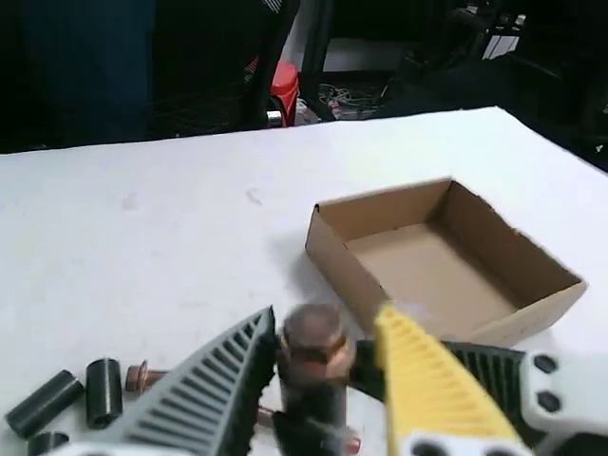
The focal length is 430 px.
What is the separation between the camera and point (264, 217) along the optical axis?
44.2 centimetres

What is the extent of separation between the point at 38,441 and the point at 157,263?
16.2cm

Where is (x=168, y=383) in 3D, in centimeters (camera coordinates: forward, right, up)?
(9.4, -3.0, -3.3)

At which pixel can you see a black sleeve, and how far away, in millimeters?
[313,394], 122 millimeters

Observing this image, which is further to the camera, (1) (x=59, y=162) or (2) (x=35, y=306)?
(1) (x=59, y=162)

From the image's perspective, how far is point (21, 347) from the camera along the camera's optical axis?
310 mm

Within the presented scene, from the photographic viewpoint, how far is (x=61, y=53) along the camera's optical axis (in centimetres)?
53.5

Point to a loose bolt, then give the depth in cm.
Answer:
[143, 377], 29.1 cm

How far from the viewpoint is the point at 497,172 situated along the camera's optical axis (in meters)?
0.636

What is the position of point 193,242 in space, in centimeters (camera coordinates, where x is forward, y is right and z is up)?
(40.0, -10.5, -1.2)

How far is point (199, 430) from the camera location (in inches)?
3.27

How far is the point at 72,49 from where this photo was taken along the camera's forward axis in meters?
0.534

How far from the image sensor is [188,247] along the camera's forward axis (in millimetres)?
395

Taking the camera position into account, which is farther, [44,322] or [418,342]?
[44,322]

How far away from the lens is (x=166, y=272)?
37.2cm

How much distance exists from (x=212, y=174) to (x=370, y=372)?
0.402 meters

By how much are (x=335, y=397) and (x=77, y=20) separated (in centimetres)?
56.9

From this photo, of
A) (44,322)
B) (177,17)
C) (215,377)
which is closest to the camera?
(215,377)

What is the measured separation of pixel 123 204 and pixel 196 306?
15.8 cm
